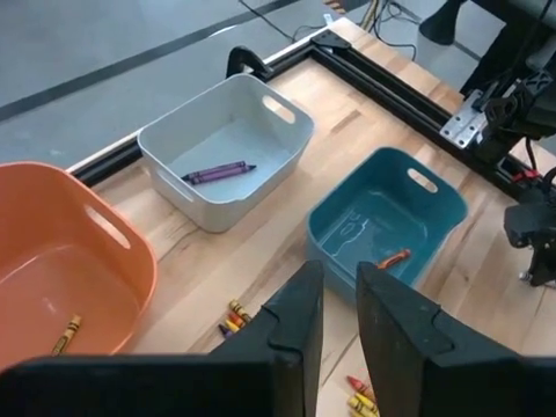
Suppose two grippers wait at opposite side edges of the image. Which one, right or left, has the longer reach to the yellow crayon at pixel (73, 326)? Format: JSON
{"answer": "right"}
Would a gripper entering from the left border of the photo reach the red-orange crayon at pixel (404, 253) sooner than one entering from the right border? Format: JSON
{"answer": "no"}
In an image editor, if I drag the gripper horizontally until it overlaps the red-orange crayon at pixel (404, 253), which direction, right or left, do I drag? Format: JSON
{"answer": "right"}
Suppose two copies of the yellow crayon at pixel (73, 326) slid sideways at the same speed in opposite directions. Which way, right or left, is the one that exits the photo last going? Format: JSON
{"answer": "right"}
